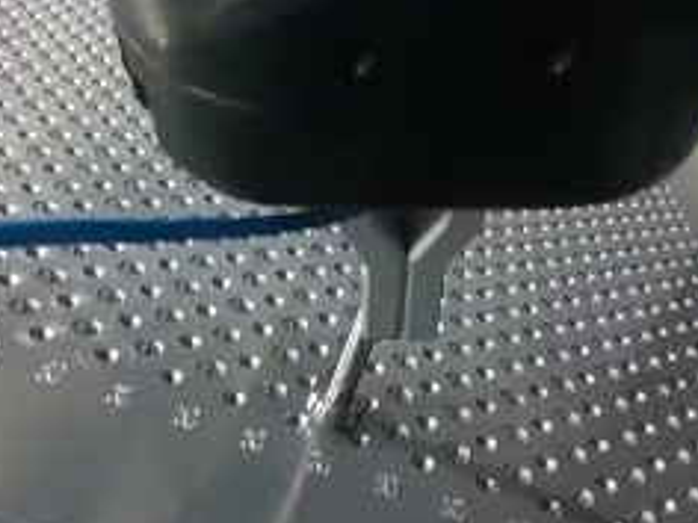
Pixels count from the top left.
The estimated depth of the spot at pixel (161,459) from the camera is 23.6 centimetres.
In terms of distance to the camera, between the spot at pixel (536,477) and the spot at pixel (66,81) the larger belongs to the spot at pixel (66,81).
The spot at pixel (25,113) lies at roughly 38.5 centimetres from the camera.
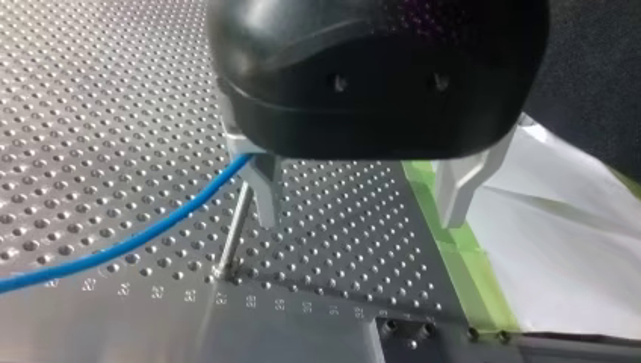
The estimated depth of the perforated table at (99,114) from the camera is 41.2 centimetres.
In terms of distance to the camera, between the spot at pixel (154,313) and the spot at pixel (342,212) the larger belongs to the spot at pixel (342,212).
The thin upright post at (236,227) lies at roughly 29.7 centimetres from the camera.
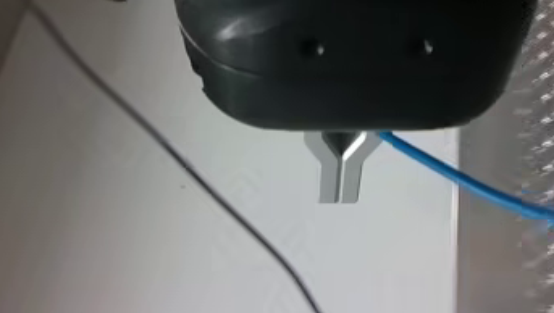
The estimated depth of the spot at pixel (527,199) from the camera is 34.5 centimetres.
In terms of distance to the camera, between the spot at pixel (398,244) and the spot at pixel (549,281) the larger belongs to the spot at pixel (398,244).
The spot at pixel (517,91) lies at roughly 38.3 centimetres from the camera.
